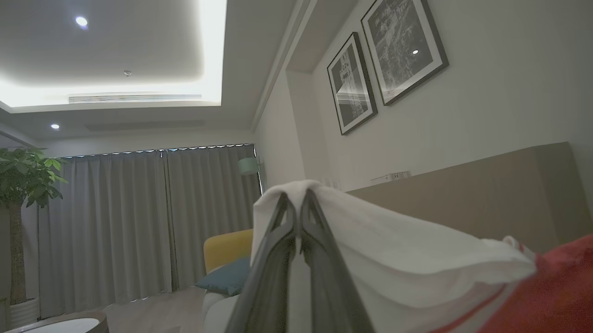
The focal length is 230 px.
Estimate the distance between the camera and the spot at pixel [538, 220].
Approximately 0.59 m.
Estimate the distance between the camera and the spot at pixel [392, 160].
Approximately 1.44 m.
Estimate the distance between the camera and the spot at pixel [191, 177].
Approximately 3.57 m.
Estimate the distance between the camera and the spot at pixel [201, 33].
Approximately 2.08 m.
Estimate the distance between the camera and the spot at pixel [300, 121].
Approximately 2.14 m.
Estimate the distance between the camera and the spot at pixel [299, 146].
Approximately 2.08 m.
